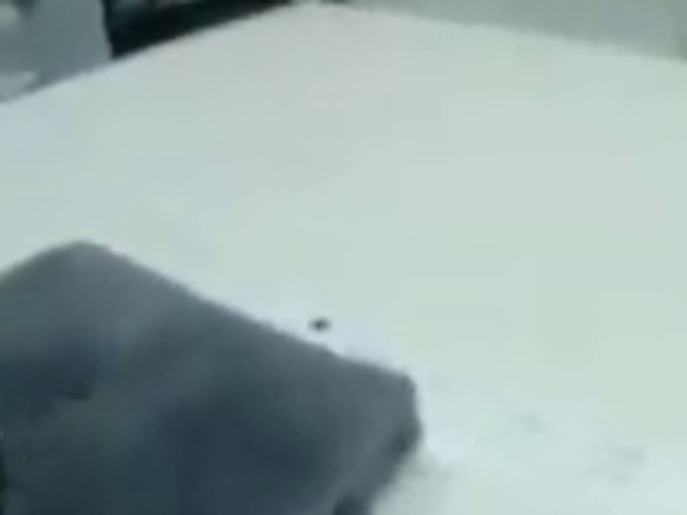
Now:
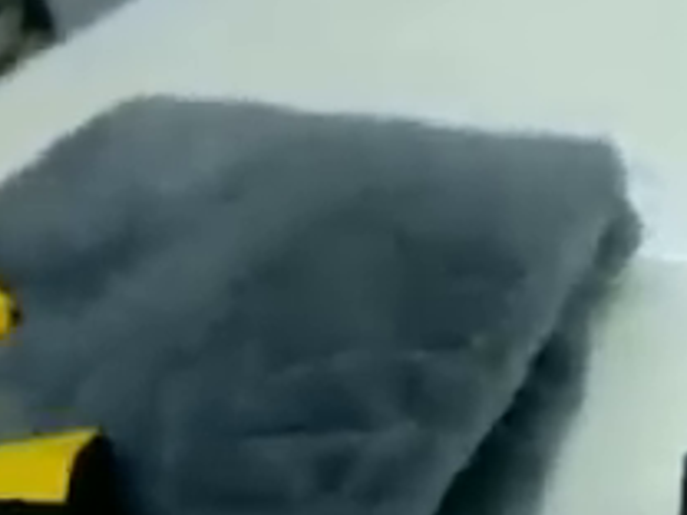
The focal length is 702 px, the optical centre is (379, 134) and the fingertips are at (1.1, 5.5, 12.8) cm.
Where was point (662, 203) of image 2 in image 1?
[448, 408]
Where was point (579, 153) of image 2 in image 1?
[389, 381]
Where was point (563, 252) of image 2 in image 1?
[359, 453]
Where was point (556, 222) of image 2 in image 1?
[358, 432]
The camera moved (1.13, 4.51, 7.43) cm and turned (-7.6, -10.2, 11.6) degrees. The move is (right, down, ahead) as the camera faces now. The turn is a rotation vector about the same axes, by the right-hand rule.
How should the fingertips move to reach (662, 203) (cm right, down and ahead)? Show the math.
Same point in image 1: (448, 408)
Lens distortion: too large to triangulate
Estimated depth ~ 21.4 cm
Right of the camera ~ 9.2 cm
Down from the camera ~ 2.2 cm
Offset = (right, down, depth) - fingertips = (9.2, 2.2, 21.4) - (1.1, 5.5, 12.8) = (8.1, -3.3, 8.6) cm
Between the fingers? no
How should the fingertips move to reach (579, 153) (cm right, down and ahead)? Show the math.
Same point in image 1: (389, 381)
Lens distortion: too large to triangulate
Estimated depth ~ 17.2 cm
Right of the camera = (x - centre x) * depth / focal length = (579 - 379) * 17.2 / 702 = 4.9 cm
Down from the camera = (y - centre y) * depth / focal length = (153 - 134) * 17.2 / 702 = 0.5 cm
Offset = (right, down, depth) - fingertips = (4.9, 0.5, 17.2) - (1.1, 5.5, 12.8) = (3.8, -5.0, 4.4) cm
Between the fingers? no
